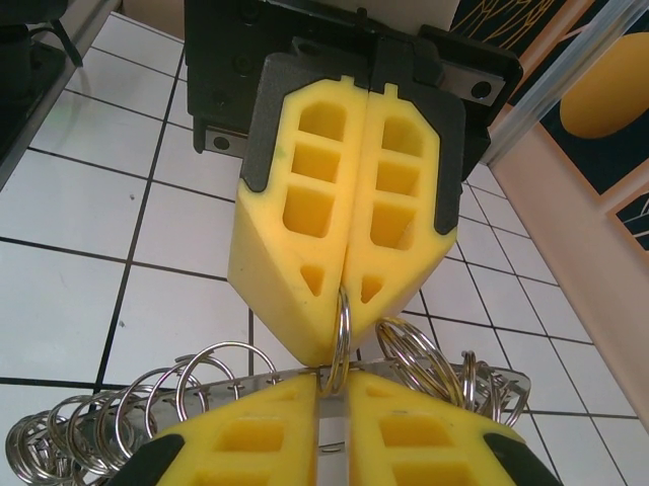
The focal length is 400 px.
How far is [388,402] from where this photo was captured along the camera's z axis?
74mm

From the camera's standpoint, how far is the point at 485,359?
0.43 meters

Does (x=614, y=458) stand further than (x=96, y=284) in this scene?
Yes

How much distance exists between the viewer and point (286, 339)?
9.0 centimetres

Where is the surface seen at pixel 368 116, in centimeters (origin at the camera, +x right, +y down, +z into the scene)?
(1.1, -3.1, 9.6)

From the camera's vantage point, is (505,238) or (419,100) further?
(505,238)

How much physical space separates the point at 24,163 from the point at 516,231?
67.6 centimetres

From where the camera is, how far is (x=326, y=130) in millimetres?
99

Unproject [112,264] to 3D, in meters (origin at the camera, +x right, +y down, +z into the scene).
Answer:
(-0.162, 0.013, 0.304)

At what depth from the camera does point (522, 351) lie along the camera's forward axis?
1.545 ft

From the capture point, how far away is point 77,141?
36.6cm

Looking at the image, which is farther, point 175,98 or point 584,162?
point 584,162

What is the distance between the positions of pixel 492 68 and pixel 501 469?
113 mm

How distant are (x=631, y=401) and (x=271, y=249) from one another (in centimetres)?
62.8

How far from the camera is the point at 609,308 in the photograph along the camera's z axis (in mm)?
591

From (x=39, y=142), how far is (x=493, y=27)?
68.5 cm

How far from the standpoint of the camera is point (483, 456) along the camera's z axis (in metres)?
0.06
